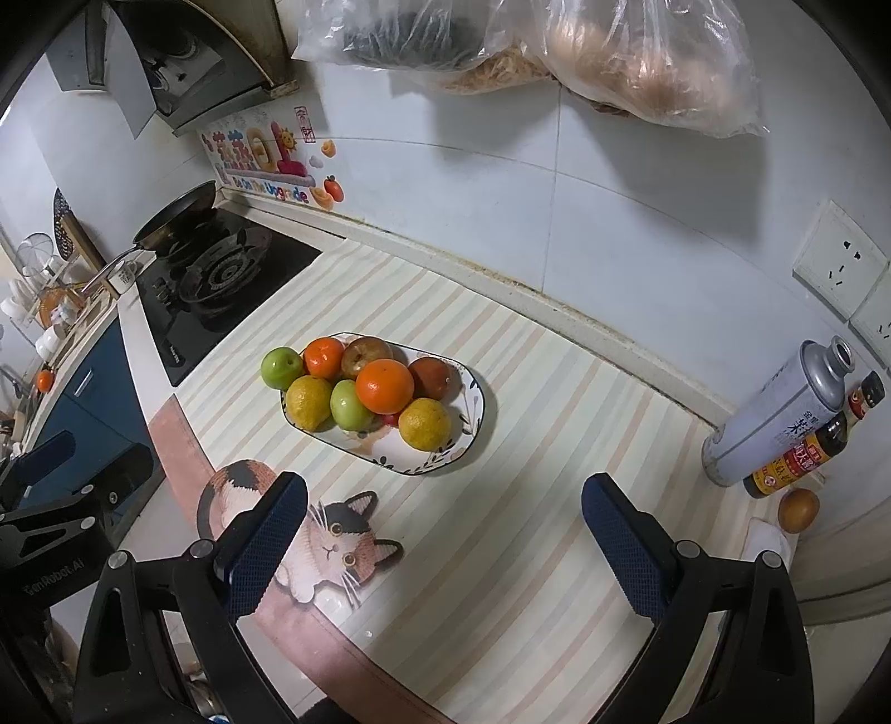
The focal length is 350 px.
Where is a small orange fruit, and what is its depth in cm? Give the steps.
Location: (385, 385)
Endpoints: (356, 386), (414, 386)
Span in pixels = 414 - 356 = 58 px
Real span: about 6.3 cm
Depth = focal length * real span / span in pixels = 350 * 6.3 / 58 = 38.0 cm
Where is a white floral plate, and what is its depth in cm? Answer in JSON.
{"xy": [382, 446], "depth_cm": 40.1}
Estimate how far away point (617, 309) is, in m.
0.39
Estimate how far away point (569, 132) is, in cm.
25.5
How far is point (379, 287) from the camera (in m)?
0.57
